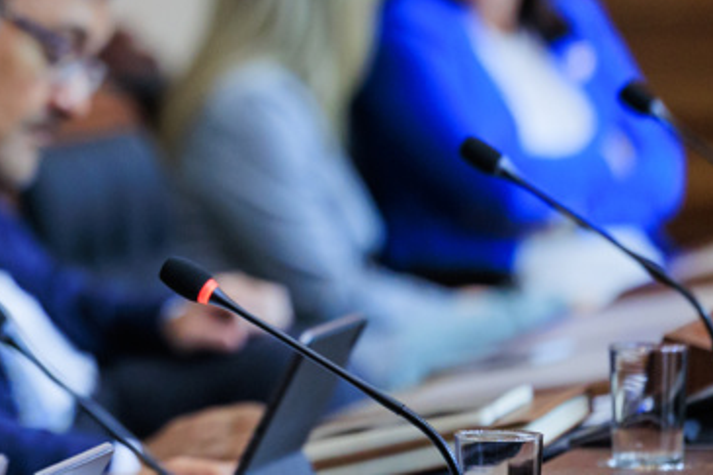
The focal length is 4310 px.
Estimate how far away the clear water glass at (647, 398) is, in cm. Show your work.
Endpoints: (648, 343), (646, 470)
Real size ≈ 11.6 cm
Size in the image = sqrt((648 - 646)^2 + (470 - 343)^2) = 127 px
Distance = focal length * real size / size in the image = 4310 * 11.6 / 127 = 393.7 cm
